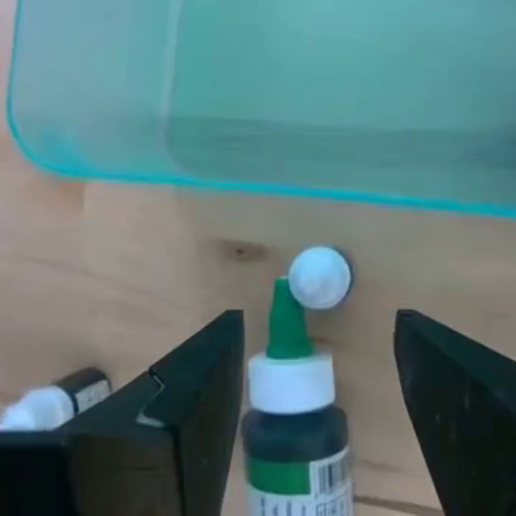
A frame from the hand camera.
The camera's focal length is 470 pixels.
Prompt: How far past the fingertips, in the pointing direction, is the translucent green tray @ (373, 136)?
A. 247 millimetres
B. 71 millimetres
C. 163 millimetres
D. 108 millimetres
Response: B

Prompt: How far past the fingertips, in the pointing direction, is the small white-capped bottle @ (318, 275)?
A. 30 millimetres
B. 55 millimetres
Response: A

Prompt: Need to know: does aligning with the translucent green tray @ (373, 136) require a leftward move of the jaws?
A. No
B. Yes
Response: A

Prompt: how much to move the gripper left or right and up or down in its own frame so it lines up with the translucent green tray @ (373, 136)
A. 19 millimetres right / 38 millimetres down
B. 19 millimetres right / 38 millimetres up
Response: B

